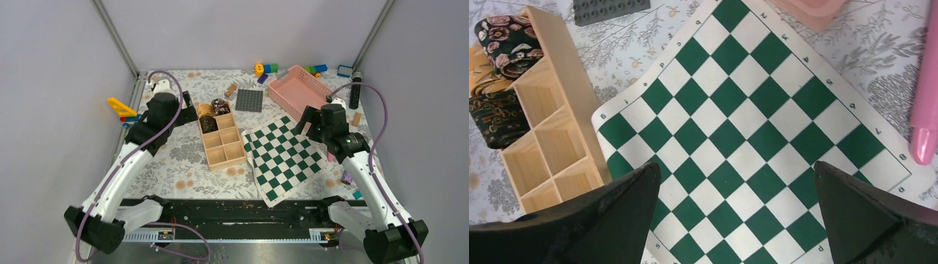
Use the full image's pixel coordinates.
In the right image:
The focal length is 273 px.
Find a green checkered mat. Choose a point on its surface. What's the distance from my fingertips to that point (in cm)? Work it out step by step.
Where the fingertips would meet: at (736, 167), depth ≈ 14.9 cm
Green checkered mat: at (745, 126), depth ≈ 33.8 cm
Forward = object depth − fingertip depth = 33.8 − 14.9 = 18.9 cm
Right of the fingertips ≈ 1.0 cm
Down from the fingertips ≈ -2.9 cm
Total distance = √(forward² + right² + down²) = √(18.9² + 1.0² + (-2.9)²) = 19.1 cm
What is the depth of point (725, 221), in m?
0.353
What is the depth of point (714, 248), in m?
0.360
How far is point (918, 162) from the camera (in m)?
0.273
